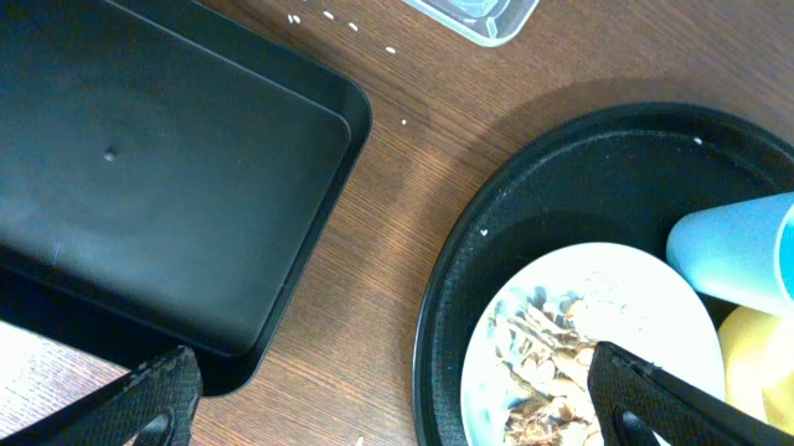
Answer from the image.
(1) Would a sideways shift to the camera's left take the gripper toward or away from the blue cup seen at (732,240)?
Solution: away from
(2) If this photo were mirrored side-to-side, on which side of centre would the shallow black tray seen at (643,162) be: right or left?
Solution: left
